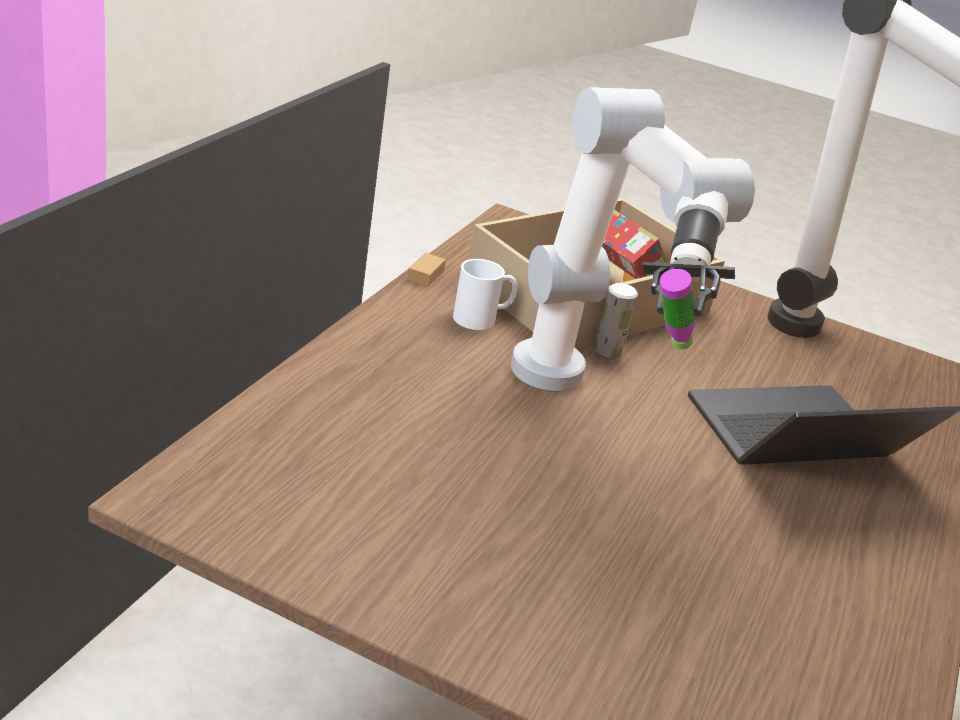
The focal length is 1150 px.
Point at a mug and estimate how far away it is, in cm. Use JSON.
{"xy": [481, 294], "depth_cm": 209.0}
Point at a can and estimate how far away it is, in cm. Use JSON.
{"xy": [615, 321], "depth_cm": 207.1}
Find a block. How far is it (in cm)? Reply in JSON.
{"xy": [426, 269], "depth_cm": 223.7}
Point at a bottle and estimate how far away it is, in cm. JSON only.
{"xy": [678, 307], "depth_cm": 158.1}
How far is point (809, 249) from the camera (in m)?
2.242
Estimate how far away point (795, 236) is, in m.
4.648
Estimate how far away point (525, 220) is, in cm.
229.7
